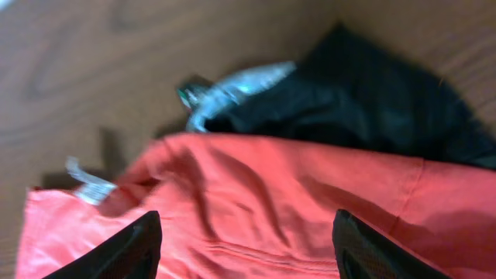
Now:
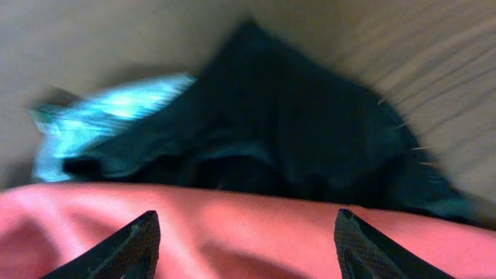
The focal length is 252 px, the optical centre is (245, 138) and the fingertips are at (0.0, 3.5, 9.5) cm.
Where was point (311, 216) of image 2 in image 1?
[381, 162]
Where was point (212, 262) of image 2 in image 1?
[309, 188]
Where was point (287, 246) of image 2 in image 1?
[363, 182]
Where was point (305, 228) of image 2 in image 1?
[376, 170]
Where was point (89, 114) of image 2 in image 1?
[220, 91]
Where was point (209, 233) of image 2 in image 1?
[307, 169]
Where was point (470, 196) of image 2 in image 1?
out of view
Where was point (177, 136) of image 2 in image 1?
[282, 108]
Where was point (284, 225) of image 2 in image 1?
[361, 168]
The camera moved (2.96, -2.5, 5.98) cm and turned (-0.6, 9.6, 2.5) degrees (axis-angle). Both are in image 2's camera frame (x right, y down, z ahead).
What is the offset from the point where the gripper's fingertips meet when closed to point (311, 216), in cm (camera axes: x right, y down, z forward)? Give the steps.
In image 1: (381, 162)
Lens distortion: small
Without the rotation = (381, 162) rotated by (0.6, -9.6, -2.5) degrees = (331, 153)
Parallax in y = 153 - 216 = -63 px
Pixels from centre = 153 - 138 = 15 px
Depth = (focal length * move down - pixels from centre * move ahead) / parallax = (252 * (-2.5) - 15 * 5.98) / (-63) = (-630 - 89.7) / (-63) = -719.7 / (-63) = 11.4 cm
Right of the camera = (x - centre x) * depth / focal length = (311 - 245) * 11.4 / 252 = 3.0 cm
Down from the camera = (y - centre y) * depth / focal length = (216 - 138) * 11.4 / 252 = 3.5 cm
Offset = (right, down, depth) - fingertips = (3.0, 3.5, 11.4) - (0.0, 3.5, 9.5) = (3.0, 0.0, 1.9) cm
Between the fingers? no
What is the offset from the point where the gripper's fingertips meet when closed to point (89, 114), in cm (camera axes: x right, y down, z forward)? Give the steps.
In image 1: (220, 91)
Lens distortion: small
Without the rotation = (220, 91) rotated by (0.6, -9.6, -2.5) degrees = (174, 89)
Parallax in x = 174 - 89 = 85 px
Pixels from centre = 174 - 245 = -71 px
Depth = (focal length * move right - pixels from centre * move ahead) / parallax = (252 * 2.96 - (-71) * 5.98) / 85 = (745.92 - (-424.58)) / 85 = 1170.5 / 85 = 13.8 cm
Right of the camera = (x - centre x) * depth / focal length = (89 - 245) * 13.8 / 252 = -8.5 cm
Down from the camera = (y - centre y) * depth / focal length = (114 - 138) * 13.8 / 252 = -1.3 cm
Offset = (right, down, depth) - fingertips = (-8.5, -1.3, 13.8) - (0.0, 3.5, 9.5) = (-8.5, -4.8, 4.3) cm
Between the fingers? no
